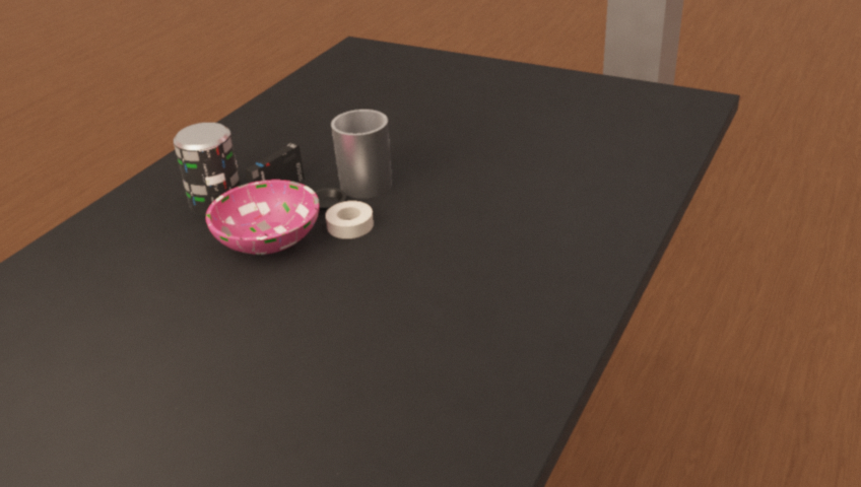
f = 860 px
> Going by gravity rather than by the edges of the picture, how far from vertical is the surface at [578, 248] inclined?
about 90°
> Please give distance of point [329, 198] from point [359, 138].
about 4 inches
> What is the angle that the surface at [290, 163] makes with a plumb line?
about 0°
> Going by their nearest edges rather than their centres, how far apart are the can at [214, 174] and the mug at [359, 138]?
about 5 inches
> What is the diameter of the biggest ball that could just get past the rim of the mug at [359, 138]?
about 3 inches
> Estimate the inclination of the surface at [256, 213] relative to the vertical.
about 50°
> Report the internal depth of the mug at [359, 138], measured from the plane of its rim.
about 4 inches
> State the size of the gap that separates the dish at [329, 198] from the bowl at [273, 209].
about 1 inch
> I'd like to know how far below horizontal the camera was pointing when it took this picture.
about 34°
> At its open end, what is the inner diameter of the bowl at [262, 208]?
about 5 inches
